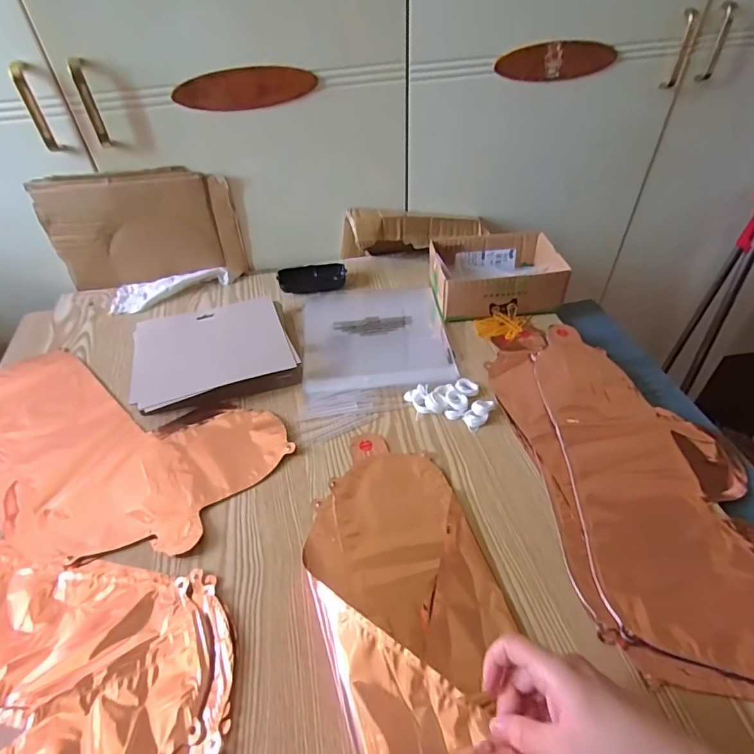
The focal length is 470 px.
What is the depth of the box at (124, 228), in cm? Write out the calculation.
Edge pixels: (46, 235), (238, 219)
True size ≈ 30.3 cm
Size in the image = √((238 - 46)² + (235 - 219)²) = 193 px
Depth = focal length · true size / size in the image = 470 · 30.3 / 193 = 73.8 cm
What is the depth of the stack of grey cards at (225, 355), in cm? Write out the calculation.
Edge pixels: (129, 396), (294, 346)
True size ≈ 23.4 cm
Size in the image = √((294 - 129)² + (396 - 346)²) = 172 px
Depth = focal length · true size / size in the image = 470 · 23.4 / 172 = 63.9 cm
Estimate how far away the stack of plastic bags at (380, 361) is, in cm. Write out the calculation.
Edge pixels: (302, 370), (459, 370)
True size ≈ 22.3 cm
Size in the image = 459 - 302 = 157 px
Depth = focal length · true size / size in the image = 470 · 22.3 / 157 = 66.8 cm
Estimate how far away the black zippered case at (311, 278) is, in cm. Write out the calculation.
Edge pixels: (278, 282), (346, 274)
True size ≈ 11.4 cm
Size in the image = √((346 - 278)² + (282 - 274)²) = 68 px
Depth = focal length · true size / size in the image = 470 · 11.4 / 68 = 78.8 cm
